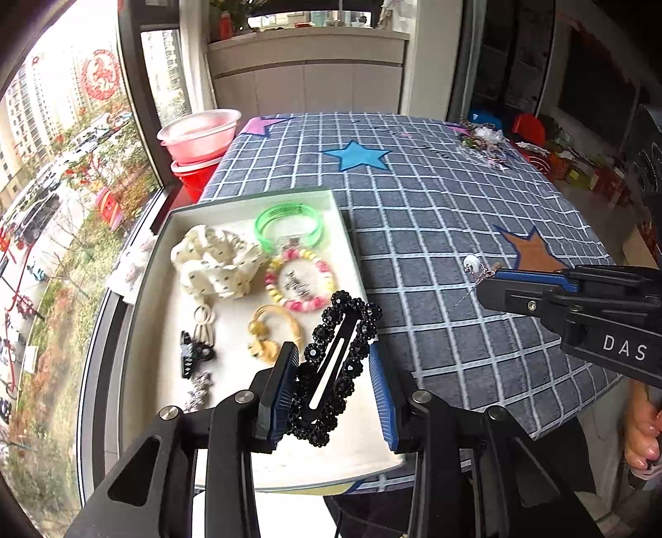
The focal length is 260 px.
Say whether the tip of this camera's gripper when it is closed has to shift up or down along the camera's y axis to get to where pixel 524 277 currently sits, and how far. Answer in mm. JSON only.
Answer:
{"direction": "up", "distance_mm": 38}

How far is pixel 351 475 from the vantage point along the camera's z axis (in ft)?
0.482

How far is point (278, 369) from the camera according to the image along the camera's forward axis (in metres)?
0.096

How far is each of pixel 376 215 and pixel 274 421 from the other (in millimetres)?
284

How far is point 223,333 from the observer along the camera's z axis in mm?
211

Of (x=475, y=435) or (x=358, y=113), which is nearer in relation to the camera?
(x=475, y=435)

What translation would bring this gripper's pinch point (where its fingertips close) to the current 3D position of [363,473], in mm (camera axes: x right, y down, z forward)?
(21, 102, 15)

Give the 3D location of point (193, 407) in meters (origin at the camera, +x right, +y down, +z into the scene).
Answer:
(-0.113, 0.099, 0.165)

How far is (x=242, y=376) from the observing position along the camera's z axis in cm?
18.9

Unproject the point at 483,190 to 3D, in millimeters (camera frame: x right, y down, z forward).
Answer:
(261, -162, 371)

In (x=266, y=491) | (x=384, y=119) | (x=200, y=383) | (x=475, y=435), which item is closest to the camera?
(x=475, y=435)

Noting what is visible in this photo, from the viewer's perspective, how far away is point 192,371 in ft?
0.600

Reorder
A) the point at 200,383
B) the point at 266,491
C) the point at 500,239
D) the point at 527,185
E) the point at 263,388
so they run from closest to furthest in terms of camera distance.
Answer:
the point at 263,388 → the point at 266,491 → the point at 200,383 → the point at 500,239 → the point at 527,185

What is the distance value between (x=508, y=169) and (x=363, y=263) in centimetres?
45.9

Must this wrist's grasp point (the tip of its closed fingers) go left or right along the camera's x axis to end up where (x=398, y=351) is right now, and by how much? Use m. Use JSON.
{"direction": "right", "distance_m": 0.056}

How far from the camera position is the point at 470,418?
70 mm

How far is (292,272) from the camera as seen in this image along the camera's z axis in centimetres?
25.2

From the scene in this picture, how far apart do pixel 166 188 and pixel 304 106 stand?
937 mm

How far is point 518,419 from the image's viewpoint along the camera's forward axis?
0.164 metres

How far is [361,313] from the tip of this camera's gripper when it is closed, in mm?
24

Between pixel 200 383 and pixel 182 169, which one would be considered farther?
pixel 182 169

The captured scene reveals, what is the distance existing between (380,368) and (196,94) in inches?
65.69

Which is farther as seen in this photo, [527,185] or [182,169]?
[182,169]

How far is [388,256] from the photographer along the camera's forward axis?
0.273 metres

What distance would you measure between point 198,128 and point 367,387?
4.545ft

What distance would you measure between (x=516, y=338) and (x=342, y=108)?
1593mm

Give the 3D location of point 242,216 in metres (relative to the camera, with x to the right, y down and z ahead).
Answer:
(-0.111, -0.081, 0.290)
